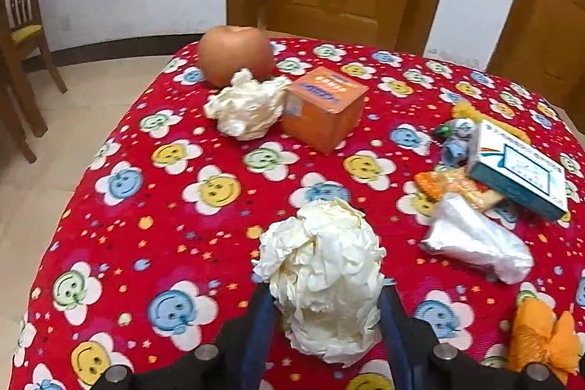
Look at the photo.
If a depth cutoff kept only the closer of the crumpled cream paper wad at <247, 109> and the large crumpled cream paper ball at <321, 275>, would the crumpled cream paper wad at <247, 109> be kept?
no
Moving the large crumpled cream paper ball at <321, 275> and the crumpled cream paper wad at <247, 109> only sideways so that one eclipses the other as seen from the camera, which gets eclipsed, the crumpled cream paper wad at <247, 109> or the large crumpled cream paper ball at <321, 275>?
the crumpled cream paper wad
